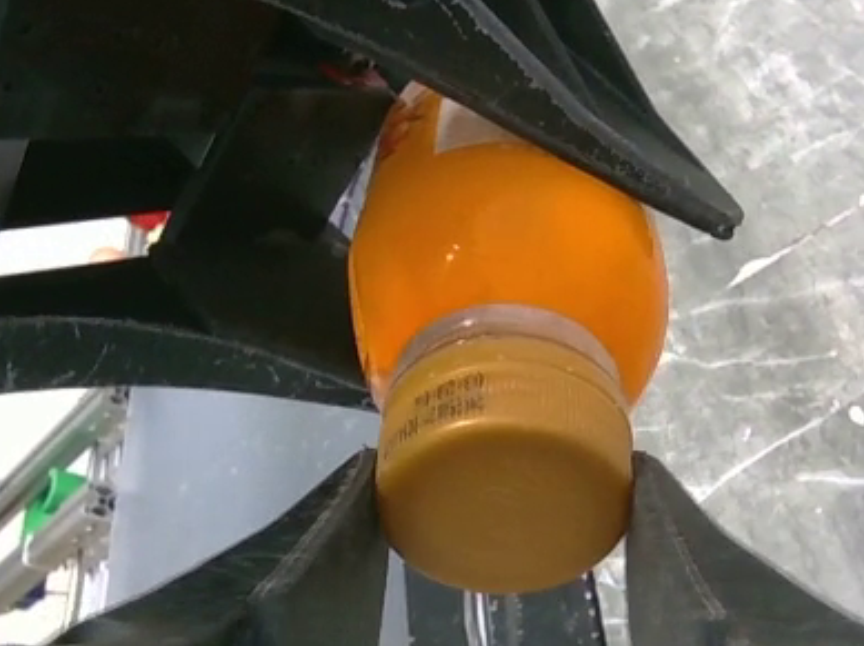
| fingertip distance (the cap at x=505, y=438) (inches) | 1.2 |
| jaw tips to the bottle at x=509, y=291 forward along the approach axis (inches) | 0.7 |
